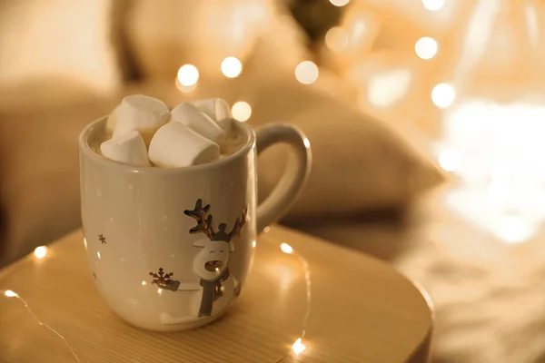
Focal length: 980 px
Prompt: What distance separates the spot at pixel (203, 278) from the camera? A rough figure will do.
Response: 49 cm.

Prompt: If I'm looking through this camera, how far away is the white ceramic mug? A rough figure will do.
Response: 48 cm.

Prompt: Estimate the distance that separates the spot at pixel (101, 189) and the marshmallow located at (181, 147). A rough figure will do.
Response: 5 cm.

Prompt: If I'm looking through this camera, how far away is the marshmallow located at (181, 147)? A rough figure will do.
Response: 47 cm.

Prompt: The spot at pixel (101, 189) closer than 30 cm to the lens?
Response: No.

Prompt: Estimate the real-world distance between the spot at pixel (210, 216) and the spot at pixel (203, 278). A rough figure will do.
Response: 3 cm.

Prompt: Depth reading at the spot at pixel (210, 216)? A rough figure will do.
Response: 48 cm.

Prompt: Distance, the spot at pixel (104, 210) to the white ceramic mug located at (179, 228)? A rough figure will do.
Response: 4 cm.

